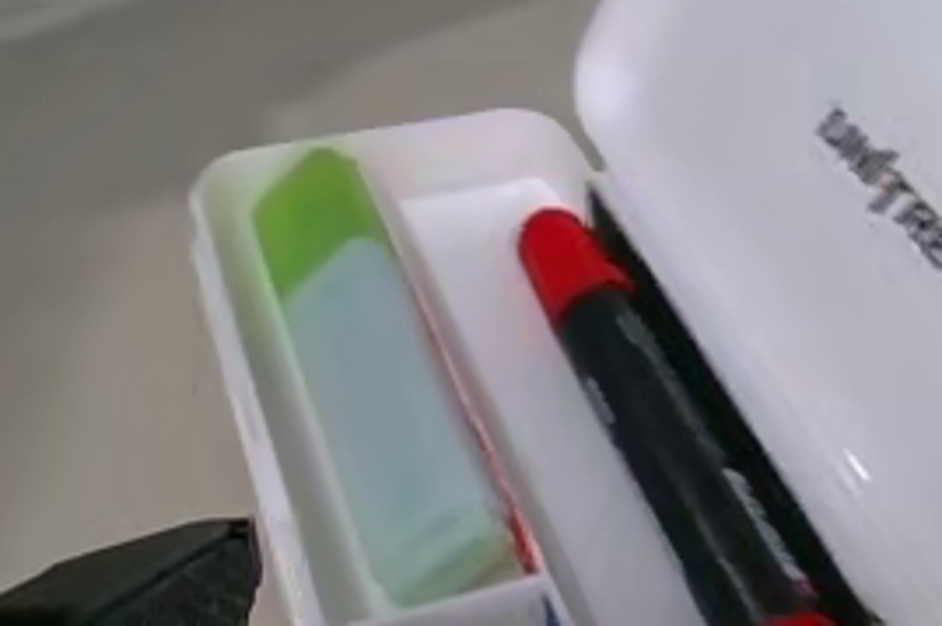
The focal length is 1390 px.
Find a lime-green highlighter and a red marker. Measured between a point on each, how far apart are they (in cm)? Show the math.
Lime-green highlighter: at (425, 512), depth ~ 24.3 cm
Red marker: at (747, 582), depth ~ 22.2 cm
Offset across the image ~ 5.6 cm
Depth offset = 24.3 - 22.2 = 2.1 cm
Distance = sqrt(offset across the image**2 + depth offset**2) = sqrt(5.6**2 + 2.1**2) = 6.0 cm
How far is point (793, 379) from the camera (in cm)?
25.5
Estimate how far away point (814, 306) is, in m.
0.252
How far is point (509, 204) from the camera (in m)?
0.322
